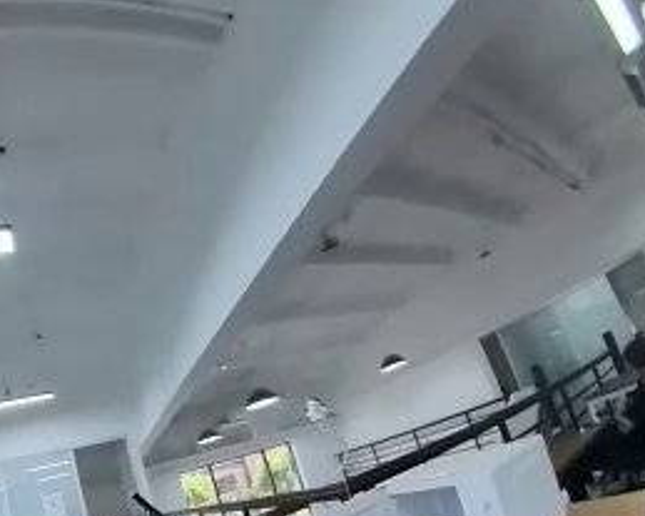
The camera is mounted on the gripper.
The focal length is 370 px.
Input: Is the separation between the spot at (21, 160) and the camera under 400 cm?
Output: Yes.
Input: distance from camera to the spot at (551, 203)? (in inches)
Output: 229.0 in.
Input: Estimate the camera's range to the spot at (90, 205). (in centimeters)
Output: 291.6 cm.
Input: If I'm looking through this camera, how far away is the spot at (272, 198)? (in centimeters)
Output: 188.0 cm.
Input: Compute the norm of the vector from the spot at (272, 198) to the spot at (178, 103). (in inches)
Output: 52.5 in.
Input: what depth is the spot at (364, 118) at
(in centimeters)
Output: 140.3 cm.
